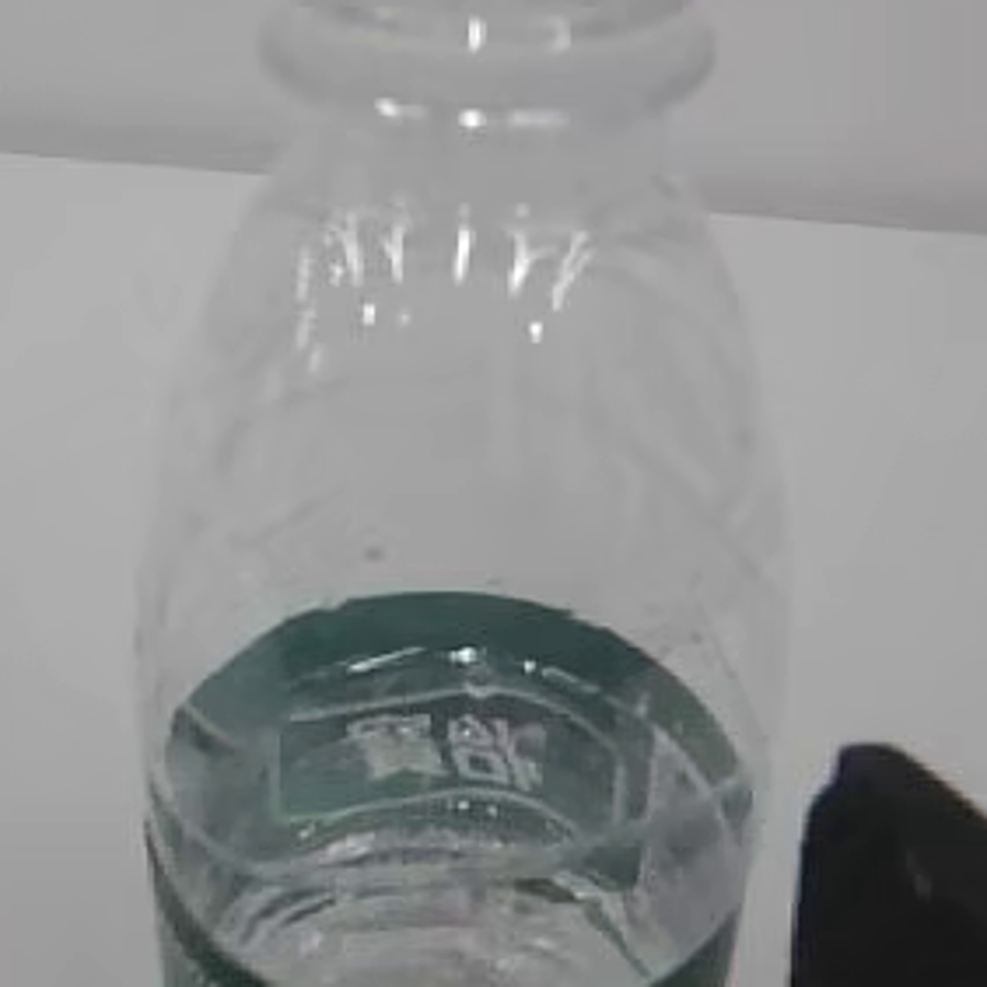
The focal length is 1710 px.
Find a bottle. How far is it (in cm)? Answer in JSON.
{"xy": [561, 677], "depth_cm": 14.9}
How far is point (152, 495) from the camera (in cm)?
34.8
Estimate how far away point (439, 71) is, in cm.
46.4
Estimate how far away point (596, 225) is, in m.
0.444
